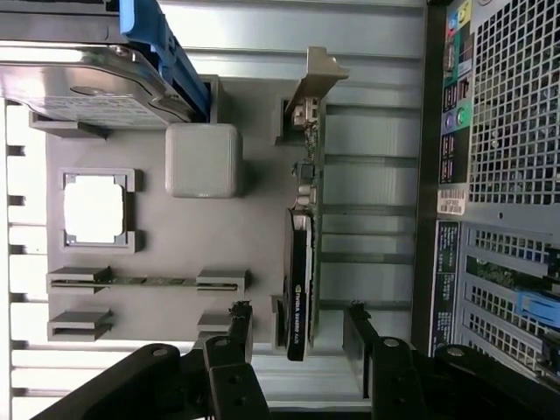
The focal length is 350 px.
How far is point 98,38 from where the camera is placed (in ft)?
0.392

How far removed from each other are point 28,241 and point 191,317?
0.148 m

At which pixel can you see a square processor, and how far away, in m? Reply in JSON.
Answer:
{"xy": [94, 209], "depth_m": 0.255}

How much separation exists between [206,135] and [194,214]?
15.0cm

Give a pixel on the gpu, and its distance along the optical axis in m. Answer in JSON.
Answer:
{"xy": [302, 272], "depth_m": 0.200}

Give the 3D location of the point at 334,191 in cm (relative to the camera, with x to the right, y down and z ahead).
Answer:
(4.5, -1.9, 27.9)

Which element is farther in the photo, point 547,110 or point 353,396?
point 353,396

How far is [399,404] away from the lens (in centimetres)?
7.6

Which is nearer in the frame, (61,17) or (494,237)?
(61,17)

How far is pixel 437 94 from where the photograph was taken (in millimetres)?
257

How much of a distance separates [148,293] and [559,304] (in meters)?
0.260

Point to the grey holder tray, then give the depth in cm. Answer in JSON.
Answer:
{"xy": [255, 237], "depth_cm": 27.4}

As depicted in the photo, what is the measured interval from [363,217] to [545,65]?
0.494 feet

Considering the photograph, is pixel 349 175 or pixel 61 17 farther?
pixel 349 175

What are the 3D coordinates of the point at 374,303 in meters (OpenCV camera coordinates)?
(0.079, 0.074, 0.285)

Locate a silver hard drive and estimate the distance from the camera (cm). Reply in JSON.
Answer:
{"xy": [83, 86], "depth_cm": 15.4}

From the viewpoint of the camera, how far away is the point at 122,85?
151mm

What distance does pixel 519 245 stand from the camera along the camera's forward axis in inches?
7.16

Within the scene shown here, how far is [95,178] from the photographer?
0.256 m

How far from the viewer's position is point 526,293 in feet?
0.528

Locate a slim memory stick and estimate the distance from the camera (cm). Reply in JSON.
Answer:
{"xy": [144, 282], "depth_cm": 25.9}

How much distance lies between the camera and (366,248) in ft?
0.925
